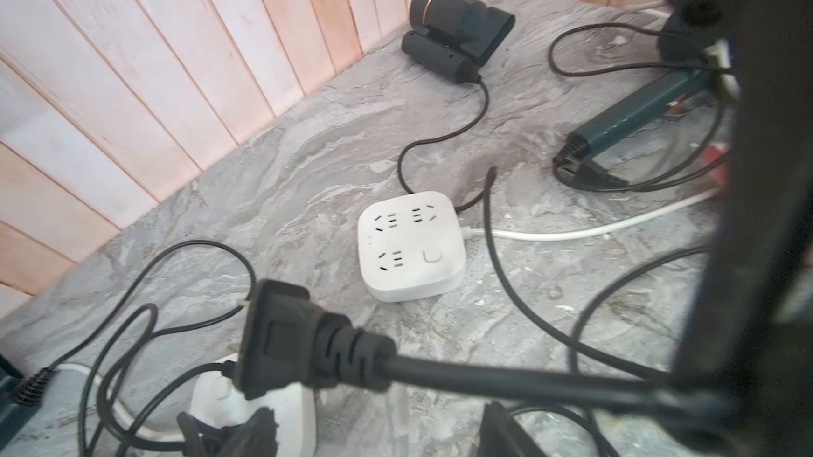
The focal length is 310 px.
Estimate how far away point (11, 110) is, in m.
0.337
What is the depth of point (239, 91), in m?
0.476
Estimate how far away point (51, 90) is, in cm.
34.9
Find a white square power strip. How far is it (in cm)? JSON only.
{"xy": [413, 256], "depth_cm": 28.1}
